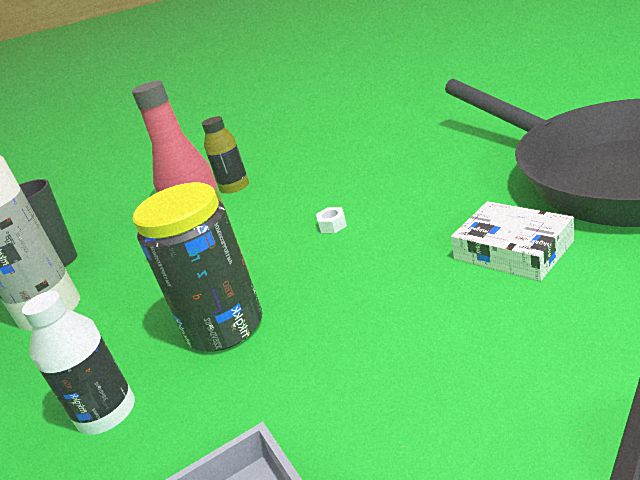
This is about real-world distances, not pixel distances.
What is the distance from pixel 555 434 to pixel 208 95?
1.14 m

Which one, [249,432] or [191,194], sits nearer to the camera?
[249,432]

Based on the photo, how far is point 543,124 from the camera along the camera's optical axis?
733 mm

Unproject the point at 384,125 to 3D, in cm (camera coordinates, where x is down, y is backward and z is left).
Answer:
(-18.3, -96.9, -10.3)

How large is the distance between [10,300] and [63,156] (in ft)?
2.10

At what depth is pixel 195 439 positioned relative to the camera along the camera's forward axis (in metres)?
0.50

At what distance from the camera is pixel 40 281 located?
67.8cm

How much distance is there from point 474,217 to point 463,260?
47mm

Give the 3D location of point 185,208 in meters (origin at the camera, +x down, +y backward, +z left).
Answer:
(-0.027, -0.524, 0.116)

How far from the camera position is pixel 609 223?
602 mm

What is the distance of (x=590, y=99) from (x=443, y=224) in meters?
0.36

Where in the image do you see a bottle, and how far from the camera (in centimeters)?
(77, 365), 49.4 centimeters

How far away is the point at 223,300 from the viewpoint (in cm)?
55.5

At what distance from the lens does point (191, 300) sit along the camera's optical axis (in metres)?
0.55

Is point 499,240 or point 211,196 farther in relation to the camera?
point 499,240

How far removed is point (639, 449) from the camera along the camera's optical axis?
190 millimetres

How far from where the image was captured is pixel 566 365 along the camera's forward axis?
469 millimetres

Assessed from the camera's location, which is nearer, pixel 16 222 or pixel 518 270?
pixel 518 270
